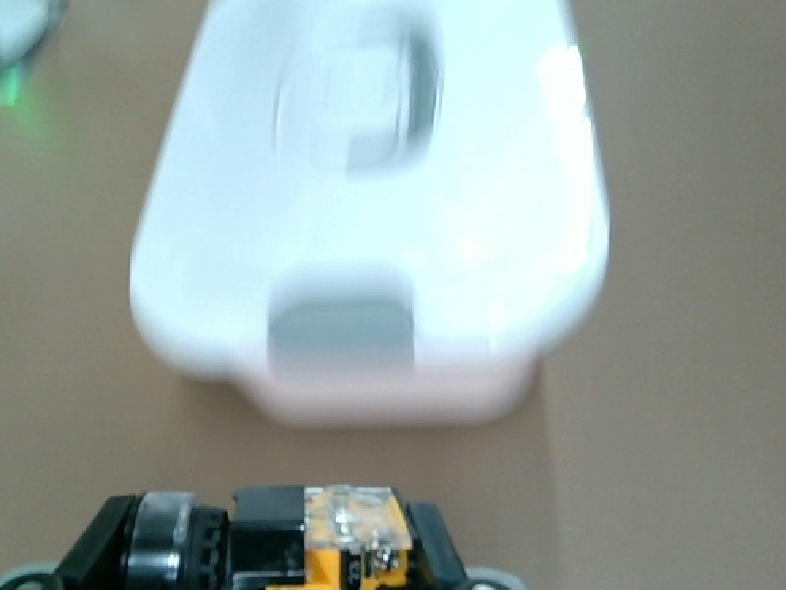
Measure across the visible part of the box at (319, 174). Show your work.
Physical size: about 24.1 cm
Edges: (154, 174), (602, 174)
Size in the image = 602 - 154 = 448 px
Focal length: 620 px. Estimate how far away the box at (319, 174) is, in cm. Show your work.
Distance from the camera = focal length * physical size / size in the image = 620 * 24.1 / 448 = 33.4 cm
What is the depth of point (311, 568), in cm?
13.1
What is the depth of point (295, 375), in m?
0.309
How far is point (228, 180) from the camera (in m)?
0.349
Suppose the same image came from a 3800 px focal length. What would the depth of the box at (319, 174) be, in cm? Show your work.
Distance from the camera = focal length * physical size / size in the image = 3800 * 24.1 / 448 = 204.4 cm
